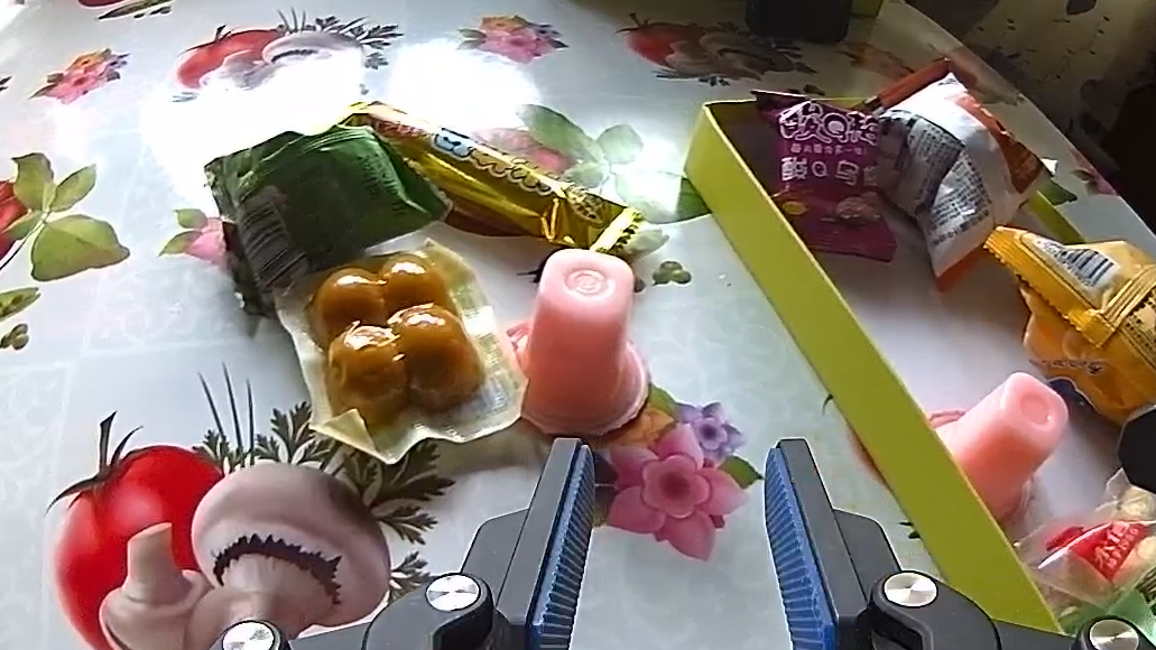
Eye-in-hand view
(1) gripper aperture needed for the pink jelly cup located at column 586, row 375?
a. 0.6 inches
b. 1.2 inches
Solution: b
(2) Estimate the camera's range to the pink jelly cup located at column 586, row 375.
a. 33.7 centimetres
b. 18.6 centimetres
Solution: b
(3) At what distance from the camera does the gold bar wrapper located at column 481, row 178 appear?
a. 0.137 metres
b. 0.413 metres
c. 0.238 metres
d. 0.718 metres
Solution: c
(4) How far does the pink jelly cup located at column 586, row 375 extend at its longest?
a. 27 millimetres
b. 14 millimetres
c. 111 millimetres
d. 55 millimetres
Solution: d
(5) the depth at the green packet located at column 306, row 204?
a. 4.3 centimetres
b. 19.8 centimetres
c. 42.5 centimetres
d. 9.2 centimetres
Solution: b
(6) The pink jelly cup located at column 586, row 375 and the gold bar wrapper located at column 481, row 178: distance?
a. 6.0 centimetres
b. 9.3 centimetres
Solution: b
